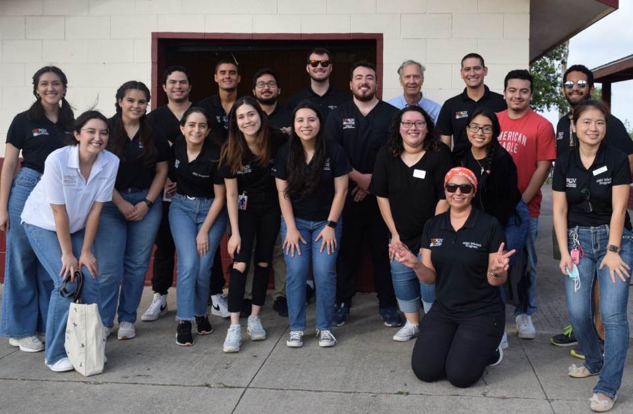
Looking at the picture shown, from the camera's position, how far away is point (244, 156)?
4.99 meters

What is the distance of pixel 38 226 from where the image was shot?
14.7 feet

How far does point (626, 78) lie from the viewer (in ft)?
48.9

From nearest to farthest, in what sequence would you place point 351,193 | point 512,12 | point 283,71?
point 351,193 → point 512,12 → point 283,71

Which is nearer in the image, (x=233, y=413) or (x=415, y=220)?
(x=233, y=413)

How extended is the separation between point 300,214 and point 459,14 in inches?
122

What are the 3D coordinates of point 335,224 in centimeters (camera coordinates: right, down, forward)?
(15, 13, 497)

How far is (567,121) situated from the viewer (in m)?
5.00

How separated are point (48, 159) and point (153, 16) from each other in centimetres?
318

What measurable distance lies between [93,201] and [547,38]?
7114 mm

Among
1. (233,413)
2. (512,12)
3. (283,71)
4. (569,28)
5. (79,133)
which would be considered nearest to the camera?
(233,413)

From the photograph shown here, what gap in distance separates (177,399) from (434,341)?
1.69 m

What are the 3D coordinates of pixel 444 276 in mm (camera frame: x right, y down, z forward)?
(869, 469, 4355)

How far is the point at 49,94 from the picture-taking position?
4945mm

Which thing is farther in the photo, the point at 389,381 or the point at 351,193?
the point at 351,193

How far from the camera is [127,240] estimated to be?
5.12 metres

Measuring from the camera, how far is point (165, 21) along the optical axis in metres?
6.97

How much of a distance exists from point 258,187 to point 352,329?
1.45m

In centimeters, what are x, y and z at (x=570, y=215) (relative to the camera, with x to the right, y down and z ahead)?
(166, 6, 421)

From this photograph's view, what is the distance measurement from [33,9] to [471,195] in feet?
17.6

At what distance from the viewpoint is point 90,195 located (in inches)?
177

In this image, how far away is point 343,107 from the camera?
557cm

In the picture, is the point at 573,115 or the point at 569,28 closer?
the point at 573,115
